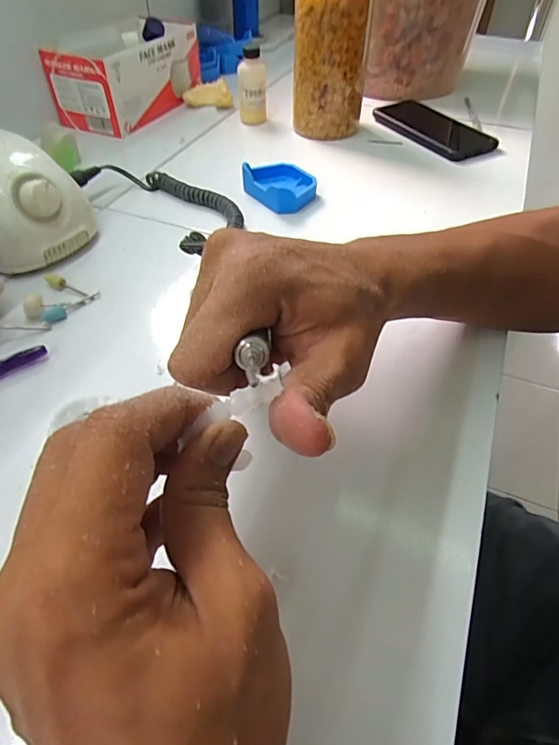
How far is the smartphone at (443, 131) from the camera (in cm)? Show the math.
Opposite edges: (381, 106), (486, 154)
Physical span across the line of sight: about 15.2 cm
Apparent span = sqrt((486 - 381)^2 + (154 - 106)^2) = 115 px
Focal length: about 460 px
Depth = focal length * physical span / apparent span = 460 * 15.2 / 115 = 60.8 cm
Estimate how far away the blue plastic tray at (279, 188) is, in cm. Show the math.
Opposite edges: (243, 188), (316, 188)
Physical span across the line of sight: about 7.8 cm
Apparent span = 316 - 243 = 73 px
Depth = focal length * physical span / apparent span = 460 * 7.8 / 73 = 49.2 cm
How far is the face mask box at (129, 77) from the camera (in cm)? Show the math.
Opposite edges: (43, 73), (200, 73)
Physical span across the line of sight: about 21.7 cm
Apparent span = 200 - 43 = 157 px
Depth = focal length * physical span / apparent span = 460 * 21.7 / 157 = 63.6 cm
